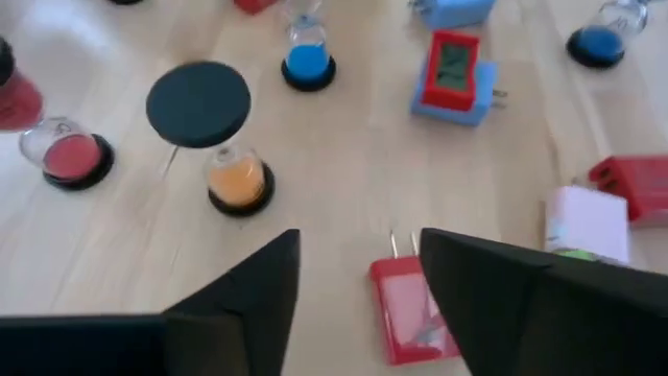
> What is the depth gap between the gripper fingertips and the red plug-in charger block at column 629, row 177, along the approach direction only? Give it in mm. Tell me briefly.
Around 111 mm forward.
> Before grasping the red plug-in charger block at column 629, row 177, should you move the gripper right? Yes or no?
Yes.
